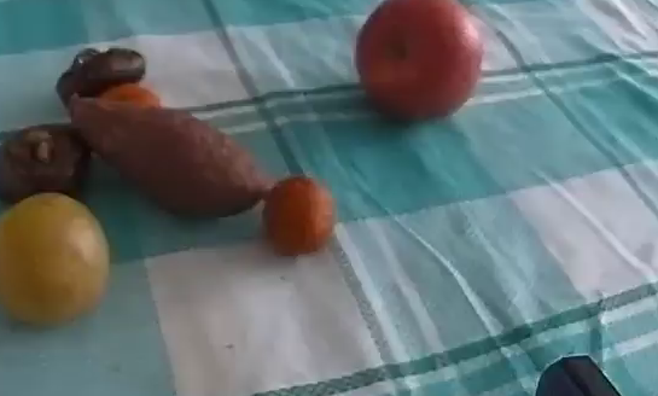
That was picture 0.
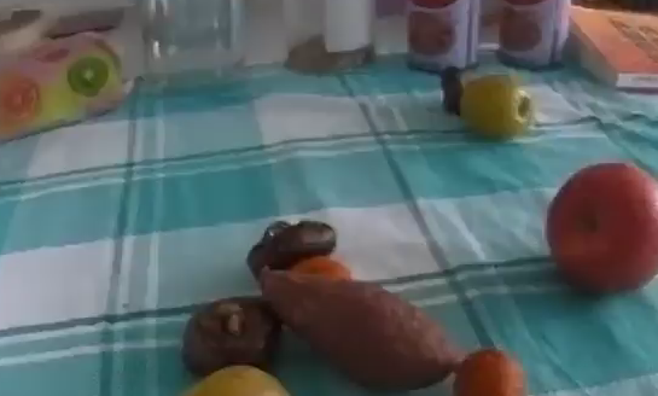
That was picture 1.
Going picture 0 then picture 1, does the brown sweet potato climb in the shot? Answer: No
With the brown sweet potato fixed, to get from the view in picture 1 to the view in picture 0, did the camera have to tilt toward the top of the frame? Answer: No
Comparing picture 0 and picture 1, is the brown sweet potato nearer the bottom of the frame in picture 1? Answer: Yes
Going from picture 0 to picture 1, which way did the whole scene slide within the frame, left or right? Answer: Right
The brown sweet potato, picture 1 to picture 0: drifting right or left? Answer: Left
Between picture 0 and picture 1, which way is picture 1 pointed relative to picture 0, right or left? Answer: Left
